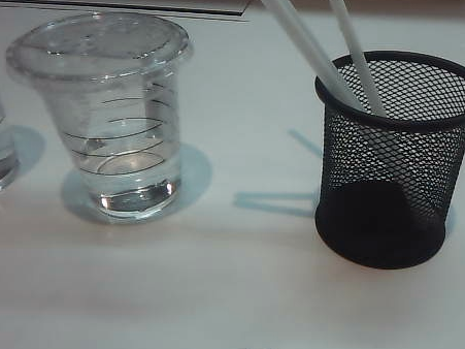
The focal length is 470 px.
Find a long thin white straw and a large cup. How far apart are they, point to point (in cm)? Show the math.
Long thin white straw: pixel (355, 45), depth ≈ 25.6 cm
Large cup: pixel (101, 69), depth ≈ 23.9 cm
Gap across the image ≈ 13.2 cm
Depth gap = 25.6 - 23.9 = 1.7 cm
Straight-line distance = √(gap across the image² + depth gap²) = √(13.2² + 1.7²) = 13.3 cm
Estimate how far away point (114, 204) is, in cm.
29.6
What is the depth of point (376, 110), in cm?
26.4
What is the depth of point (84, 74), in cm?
23.5
